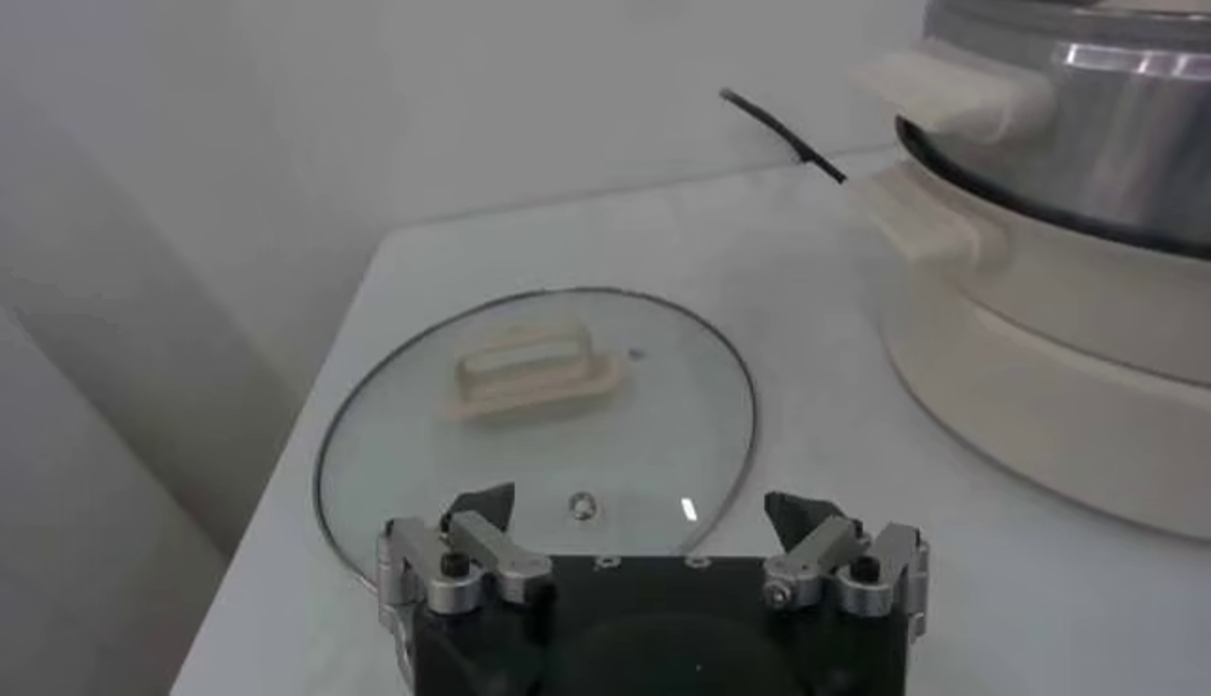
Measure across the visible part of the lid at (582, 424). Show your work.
Actual span ≈ 27.9 cm
Endpoints: (321, 450), (756, 407)
Apparent span = √((756 - 321)² + (450 - 407)²) = 437 px
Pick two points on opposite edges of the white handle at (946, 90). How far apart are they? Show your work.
Actual span ≈ 7.9 cm
Endpoints: (866, 64), (1044, 122)
Apparent span = √((1044 - 866)² + (122 - 64)²) = 187 px
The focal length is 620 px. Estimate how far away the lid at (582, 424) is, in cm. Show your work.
Depth = focal length · actual span / apparent span = 620 · 27.9 / 437 = 39.6 cm
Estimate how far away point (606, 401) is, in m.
0.400
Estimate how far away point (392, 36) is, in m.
0.545
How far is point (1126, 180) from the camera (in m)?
0.223
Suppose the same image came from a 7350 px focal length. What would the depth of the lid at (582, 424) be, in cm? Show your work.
Depth = focal length · actual span / apparent span = 7350 · 27.9 / 437 = 469.3 cm
